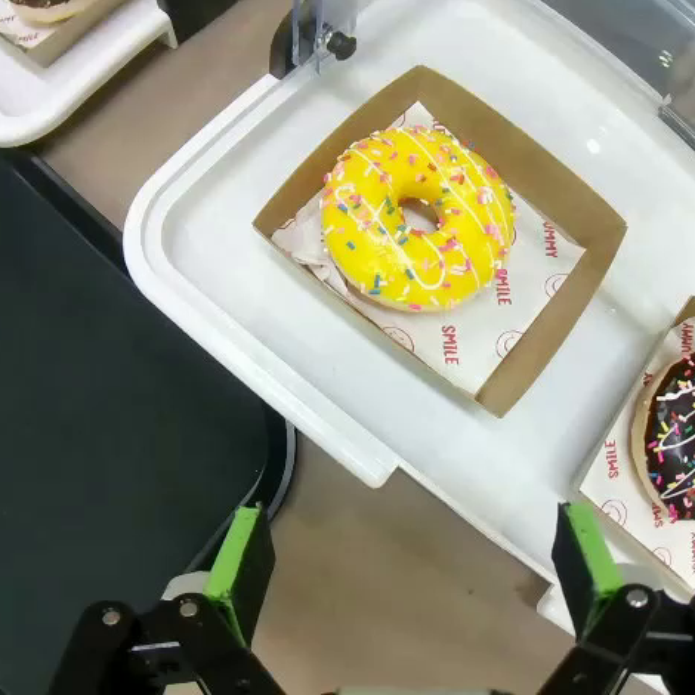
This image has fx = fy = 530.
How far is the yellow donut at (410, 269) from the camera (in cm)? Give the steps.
Physical span ≈ 8.9 cm
Edges: (358, 142), (472, 293)
Span in the image = √((472 - 358)² + (293 - 142)²) = 189 px
Depth = focal length · physical span / span in the image = 530 · 8.9 / 189 = 25.0 cm
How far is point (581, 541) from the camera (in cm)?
11.3
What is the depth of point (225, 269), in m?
0.246
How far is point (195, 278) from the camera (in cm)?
24.2
